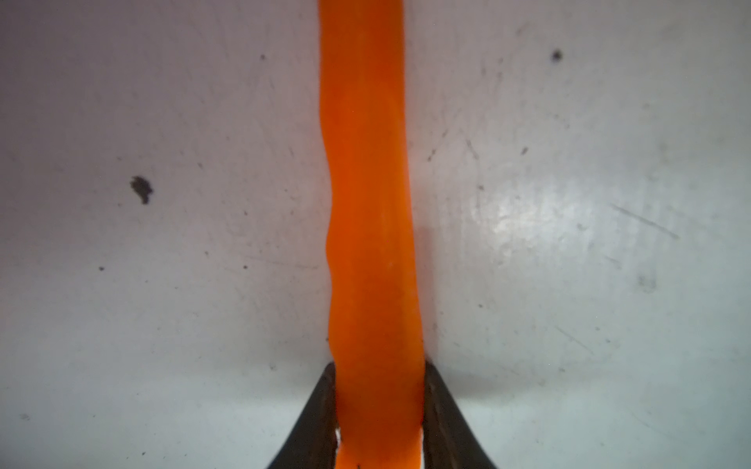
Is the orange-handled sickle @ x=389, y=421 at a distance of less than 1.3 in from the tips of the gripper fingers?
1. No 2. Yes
2
